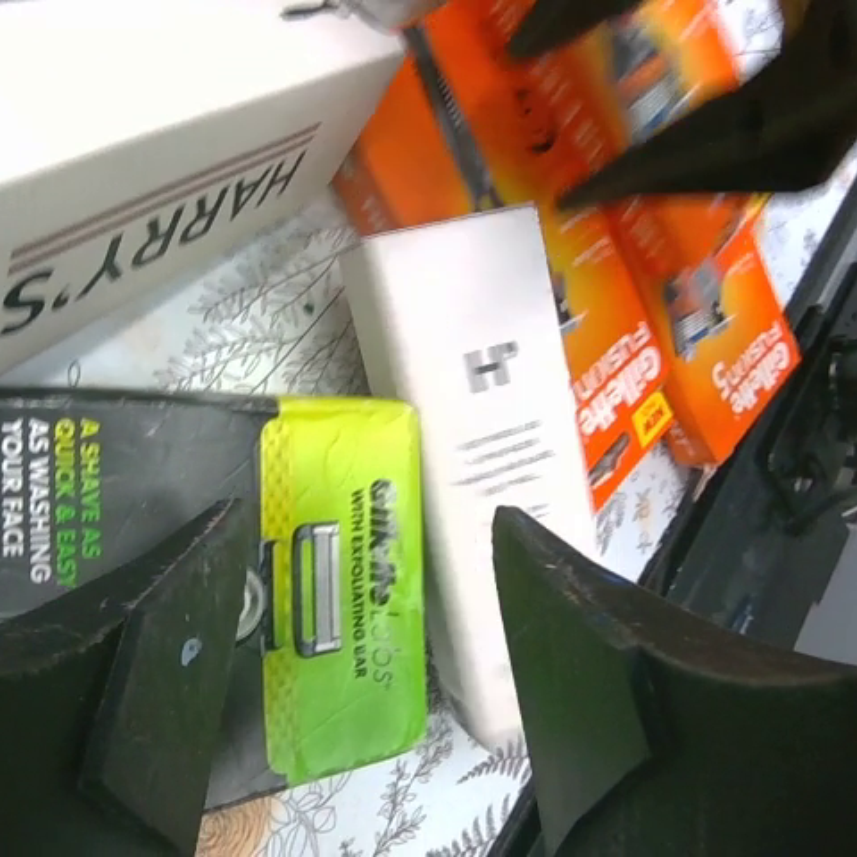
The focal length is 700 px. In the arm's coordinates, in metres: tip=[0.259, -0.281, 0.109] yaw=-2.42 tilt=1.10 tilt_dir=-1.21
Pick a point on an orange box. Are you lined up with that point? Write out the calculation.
Orange box: at (457, 141)
Going straight down, the gripper lands at: (294, 517)
Gap right in the picture ~ 0.074 m
Gap up in the picture ~ 0.132 m
Picture right, in the arm's axes = (cos(yaw), sin(yaw)) = (cos(-2.42), sin(-2.42)) = (-0.751, -0.661)
Picture up, in the arm's axes = (-sin(yaw), cos(yaw)) = (0.661, -0.751)
Move = gap right * picture right + gap up * picture up = 0.074 * (-0.751, -0.661) + 0.132 * (0.661, -0.751) = (0.032, -0.148) m
Target = tip + move = (0.259, -0.281) + (0.032, -0.148) = (0.291, -0.429) m
Length of the move = sqrt(0.032**2 + (-0.148)**2) = 0.151 m
Lined up (within 0.02 m)? 0.151 >= 0.02, so no
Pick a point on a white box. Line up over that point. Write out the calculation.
White box: at (29, 161)
Going straight down, the gripper lands at: (294, 517)
Gap right in the picture ~ -0.071 m
Gap up in the picture ~ 0.052 m
Picture right, in the arm's axes = (cos(yaw), sin(yaw)) = (cos(-2.42), sin(-2.42)) = (-0.751, -0.661)
Picture up, in the arm's axes = (-sin(yaw), cos(yaw)) = (0.661, -0.751)
Move = gap right * picture right + gap up * picture up = -0.071 * (-0.751, -0.661) + 0.052 * (0.661, -0.751) = (0.088, 0.008) m
Target = tip + move = (0.259, -0.281) + (0.088, 0.008) = (0.347, -0.273) m
Length of the move = sqrt(0.088**2 + 0.008**2) = 0.088 m
Lined up already (within 0.02 m)? 0.088 >= 0.02, so no
